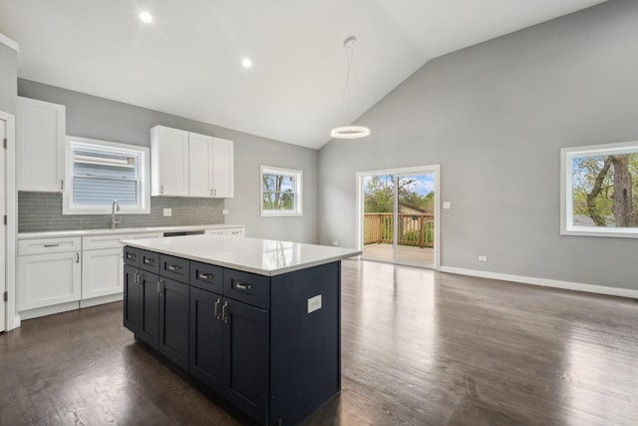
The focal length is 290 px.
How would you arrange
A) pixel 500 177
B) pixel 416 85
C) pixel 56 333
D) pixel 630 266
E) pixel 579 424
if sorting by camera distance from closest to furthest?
1. pixel 579 424
2. pixel 56 333
3. pixel 630 266
4. pixel 500 177
5. pixel 416 85

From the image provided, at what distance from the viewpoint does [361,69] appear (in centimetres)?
526

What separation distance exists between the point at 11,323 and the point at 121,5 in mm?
3379

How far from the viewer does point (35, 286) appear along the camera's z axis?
3.10 metres

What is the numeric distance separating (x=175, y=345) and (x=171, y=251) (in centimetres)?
67

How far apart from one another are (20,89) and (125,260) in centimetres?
274

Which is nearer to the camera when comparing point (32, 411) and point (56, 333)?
point (32, 411)

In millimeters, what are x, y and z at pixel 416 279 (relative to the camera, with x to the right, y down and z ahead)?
(1645, 1131, 4926)

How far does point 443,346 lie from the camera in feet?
8.38

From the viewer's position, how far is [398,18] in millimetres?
4531

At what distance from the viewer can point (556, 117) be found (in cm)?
442

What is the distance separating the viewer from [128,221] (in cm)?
432

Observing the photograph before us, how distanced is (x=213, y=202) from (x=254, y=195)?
0.99 meters

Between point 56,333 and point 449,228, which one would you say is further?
point 449,228

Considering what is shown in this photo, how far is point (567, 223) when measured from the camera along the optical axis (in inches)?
173

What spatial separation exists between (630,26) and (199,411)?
6554 mm

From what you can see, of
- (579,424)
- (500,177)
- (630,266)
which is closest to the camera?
(579,424)

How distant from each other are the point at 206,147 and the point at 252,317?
409cm

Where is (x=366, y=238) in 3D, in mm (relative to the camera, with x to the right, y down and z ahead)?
(1137, 622, 6984)

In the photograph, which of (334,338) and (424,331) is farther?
(424,331)

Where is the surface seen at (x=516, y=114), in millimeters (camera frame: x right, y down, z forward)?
(3233, -1612, 4754)

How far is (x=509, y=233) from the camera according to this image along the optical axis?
4.85 m

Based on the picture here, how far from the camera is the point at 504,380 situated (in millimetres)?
2043
